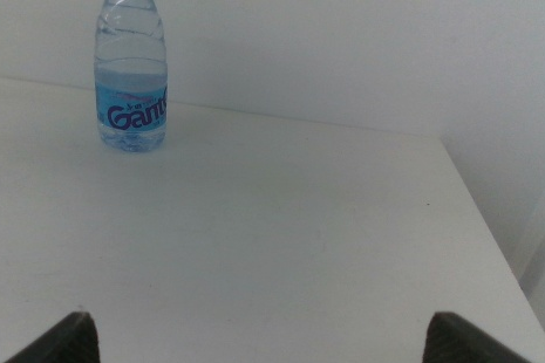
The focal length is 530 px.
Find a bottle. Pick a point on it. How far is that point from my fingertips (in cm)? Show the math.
Where the fingertips would meet: pixel (262, 351), depth ≈ 11.9 cm
Bottle: pixel (130, 42), depth ≈ 46.0 cm
Forward = object depth - fingertip depth = 46.0 - 11.9 = 34.1 cm
Right of the fingertips ≈ -9.5 cm
Down from the fingertips ≈ -17.6 cm
Straight-line distance = √(forward² + right² + down²) = √(34.1² + (-9.5)² + (-17.6)²) = 39.5 cm
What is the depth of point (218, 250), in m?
0.405
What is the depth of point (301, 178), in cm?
51.9
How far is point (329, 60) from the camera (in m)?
0.603
